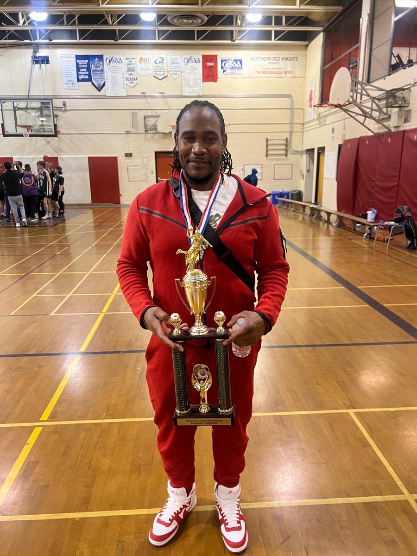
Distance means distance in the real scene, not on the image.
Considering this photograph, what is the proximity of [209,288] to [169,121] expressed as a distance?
16154 millimetres

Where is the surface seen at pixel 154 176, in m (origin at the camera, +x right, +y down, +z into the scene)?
(-2.32, -4.39, 16.95)

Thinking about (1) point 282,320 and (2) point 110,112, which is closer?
(1) point 282,320

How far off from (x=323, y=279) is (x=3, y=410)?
15.0 ft

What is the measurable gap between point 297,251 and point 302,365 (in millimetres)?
4750

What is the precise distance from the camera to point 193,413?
4.90ft

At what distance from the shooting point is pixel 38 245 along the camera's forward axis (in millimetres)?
8688

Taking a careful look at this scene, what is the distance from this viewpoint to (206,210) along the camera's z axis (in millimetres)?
1415

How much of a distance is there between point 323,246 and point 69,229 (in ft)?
22.4

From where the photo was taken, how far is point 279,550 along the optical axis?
5.64 ft

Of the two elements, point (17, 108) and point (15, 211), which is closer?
point (15, 211)

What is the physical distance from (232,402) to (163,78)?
16732 millimetres

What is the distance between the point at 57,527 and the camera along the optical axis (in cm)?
184

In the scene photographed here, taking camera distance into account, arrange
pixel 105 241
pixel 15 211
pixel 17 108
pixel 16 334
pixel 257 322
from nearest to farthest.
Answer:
1. pixel 257 322
2. pixel 16 334
3. pixel 105 241
4. pixel 15 211
5. pixel 17 108

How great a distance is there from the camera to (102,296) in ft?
17.1

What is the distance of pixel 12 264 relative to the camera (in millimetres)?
7012

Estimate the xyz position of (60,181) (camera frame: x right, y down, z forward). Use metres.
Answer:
(-4.72, -3.08, 12.50)

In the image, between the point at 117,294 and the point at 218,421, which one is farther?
the point at 117,294

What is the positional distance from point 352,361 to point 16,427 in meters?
2.65

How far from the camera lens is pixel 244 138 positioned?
16.5m

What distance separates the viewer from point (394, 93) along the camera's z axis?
30.2 ft

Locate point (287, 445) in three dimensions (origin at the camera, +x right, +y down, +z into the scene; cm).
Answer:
(48, 101, 237)

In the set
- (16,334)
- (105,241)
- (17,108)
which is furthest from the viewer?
(17,108)
